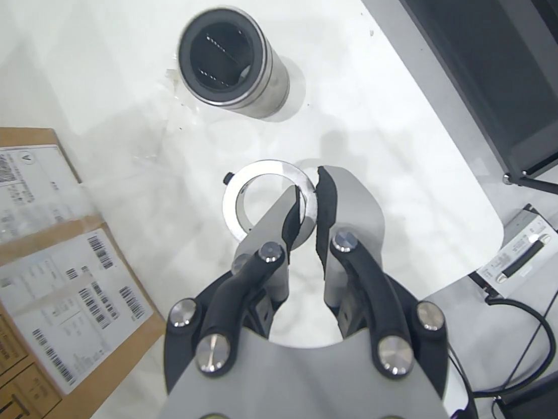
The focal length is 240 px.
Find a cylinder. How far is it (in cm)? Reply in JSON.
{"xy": [229, 65], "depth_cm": 16.3}
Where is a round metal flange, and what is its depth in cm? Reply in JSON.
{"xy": [235, 227], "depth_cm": 12.3}
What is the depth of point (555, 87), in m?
0.570
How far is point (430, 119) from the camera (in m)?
0.178
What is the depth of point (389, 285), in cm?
7.1
